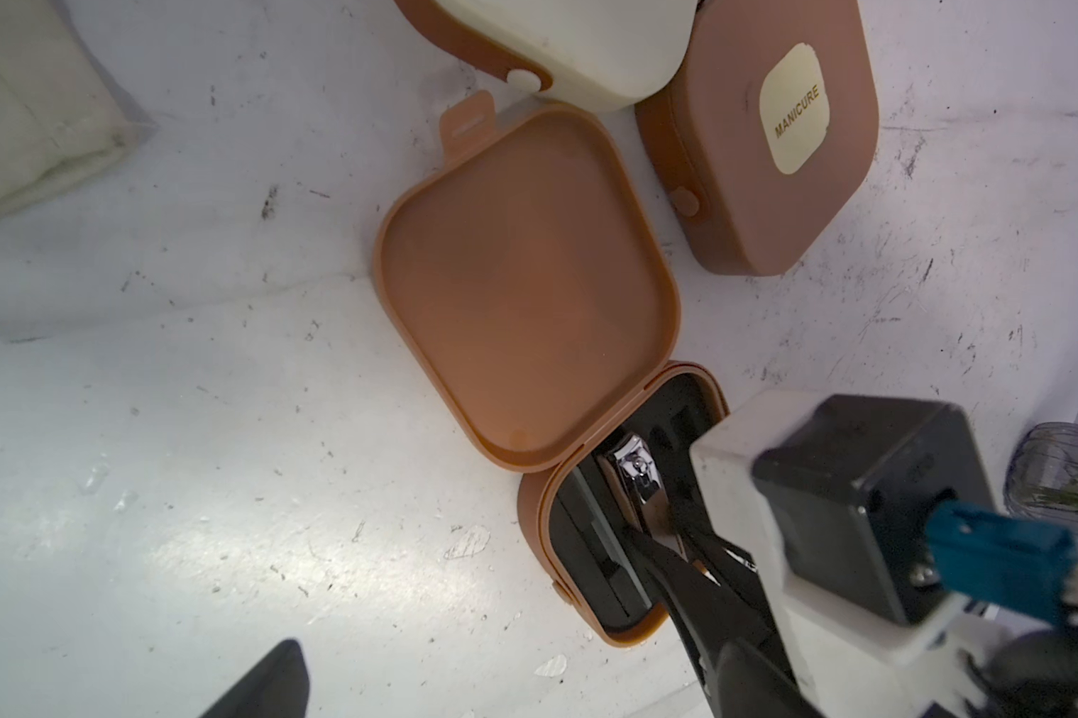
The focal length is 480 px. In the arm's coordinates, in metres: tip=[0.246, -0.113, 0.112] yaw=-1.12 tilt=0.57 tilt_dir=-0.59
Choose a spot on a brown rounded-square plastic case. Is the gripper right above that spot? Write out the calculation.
Brown rounded-square plastic case: pixel (523, 277)
Where the gripper would land: (396, 496)
Error right in the image ~ 0.049 m
Error up in the image ~ 0.075 m
Image right, in the arm's axes = (cos(yaw), sin(yaw)) = (cos(-1.12), sin(-1.12)) = (0.436, -0.900)
Image up, in the arm's axes = (-sin(yaw), cos(yaw)) = (0.900, 0.436)
Move = error right * image right + error up * image up = 0.049 * (0.436, -0.900) + 0.075 * (0.900, 0.436) = (0.089, -0.011) m
Goal = tip + move = (0.246, -0.113) + (0.089, -0.011) = (0.335, -0.124) m
Distance to move = sqrt(0.089**2 + (-0.011)**2) = 0.090 m
Lined up (within 0.02 m)? 0.090 >= 0.02, so no
